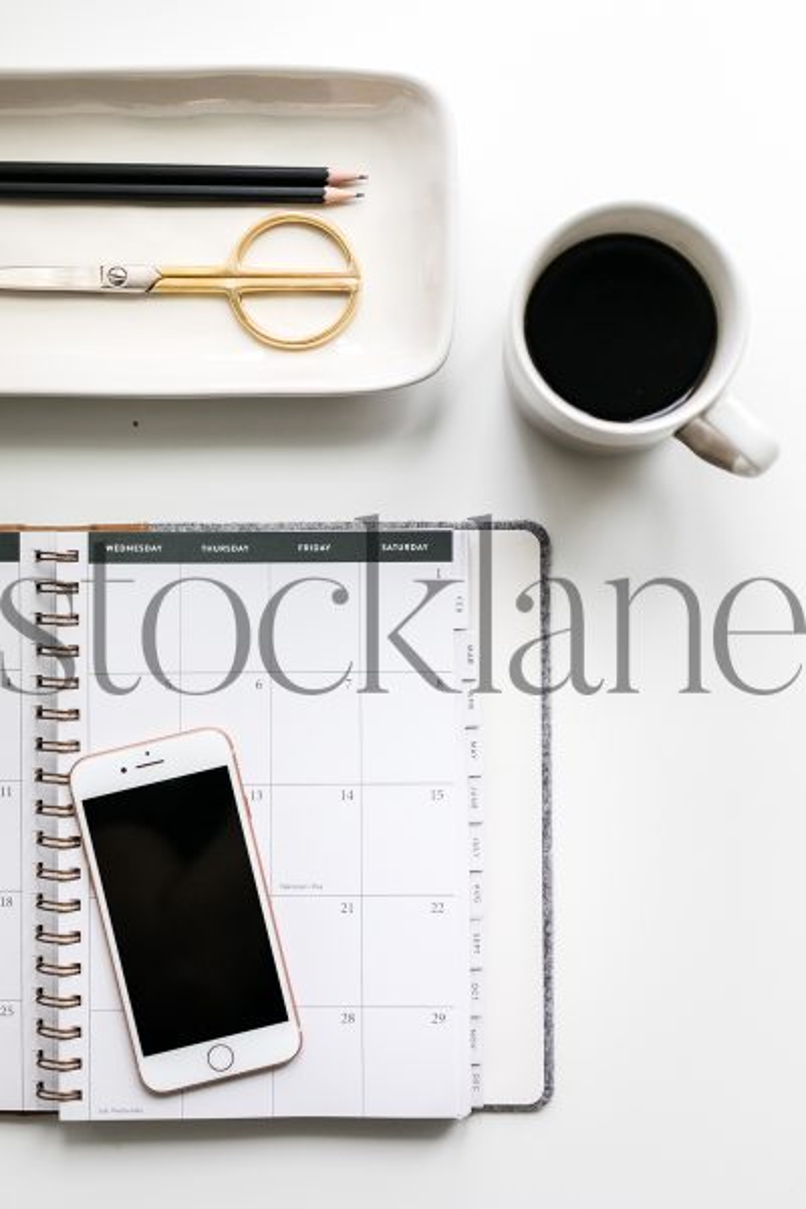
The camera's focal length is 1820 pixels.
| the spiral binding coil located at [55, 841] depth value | 28.6 in |
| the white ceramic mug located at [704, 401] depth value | 26.6 in |
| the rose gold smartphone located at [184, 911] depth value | 28.6 in |
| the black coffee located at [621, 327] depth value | 27.4 in |
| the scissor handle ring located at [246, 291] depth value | 28.5 in |
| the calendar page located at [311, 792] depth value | 28.8 in |
